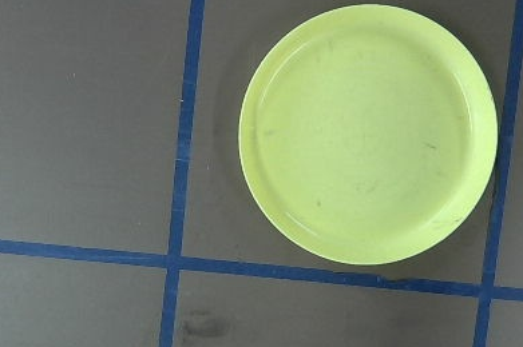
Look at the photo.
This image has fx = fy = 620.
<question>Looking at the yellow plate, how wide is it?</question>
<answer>7.3 inches.</answer>
